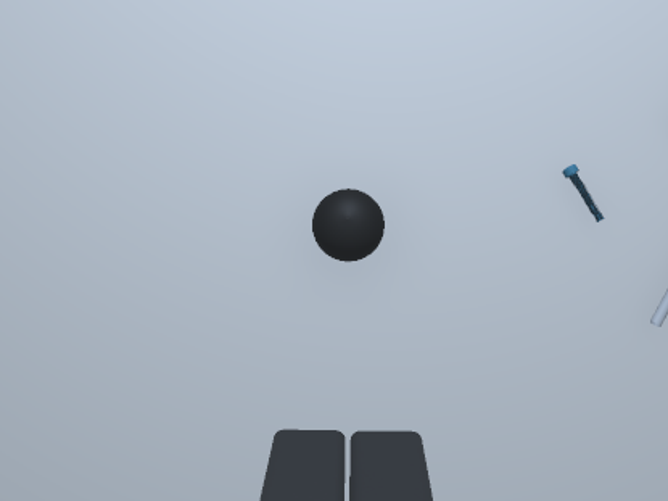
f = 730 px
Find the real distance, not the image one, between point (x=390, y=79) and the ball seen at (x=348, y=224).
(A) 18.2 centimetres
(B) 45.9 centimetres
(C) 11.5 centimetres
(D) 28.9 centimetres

(C)

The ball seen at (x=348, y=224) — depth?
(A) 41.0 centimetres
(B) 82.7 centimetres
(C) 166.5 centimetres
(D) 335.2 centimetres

(A)

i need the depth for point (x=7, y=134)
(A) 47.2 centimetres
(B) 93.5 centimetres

(A)

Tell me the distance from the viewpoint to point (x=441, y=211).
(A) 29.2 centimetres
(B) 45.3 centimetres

(B)

